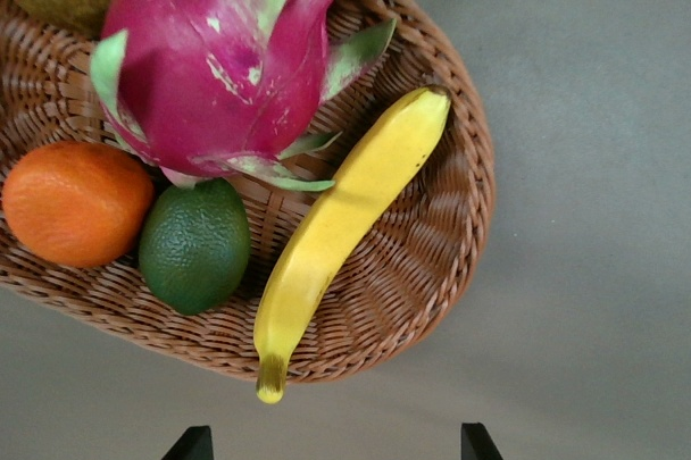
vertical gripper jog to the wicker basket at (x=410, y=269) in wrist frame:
Up 4.8 centimetres.
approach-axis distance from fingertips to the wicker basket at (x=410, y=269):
13.3 centimetres.
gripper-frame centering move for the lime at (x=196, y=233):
Left 8.3 centimetres / up 7.3 centimetres.
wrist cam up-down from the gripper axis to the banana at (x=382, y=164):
Up 11.0 centimetres.
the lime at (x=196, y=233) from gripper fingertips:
14.1 centimetres.
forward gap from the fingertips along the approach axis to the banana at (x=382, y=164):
8.3 centimetres.
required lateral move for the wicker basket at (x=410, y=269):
Right.
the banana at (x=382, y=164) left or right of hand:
Right.
